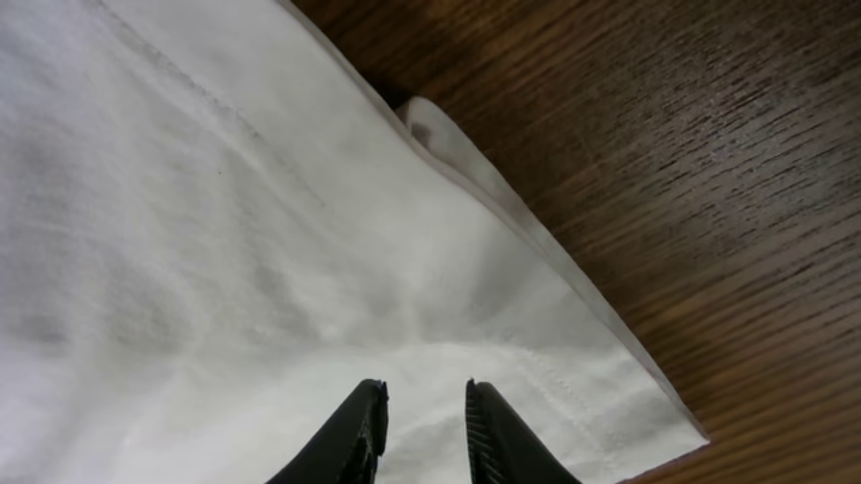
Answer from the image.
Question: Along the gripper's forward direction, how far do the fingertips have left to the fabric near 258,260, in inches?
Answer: about 0.9 inches

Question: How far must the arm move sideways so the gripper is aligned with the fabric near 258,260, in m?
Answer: left: 0.041 metres

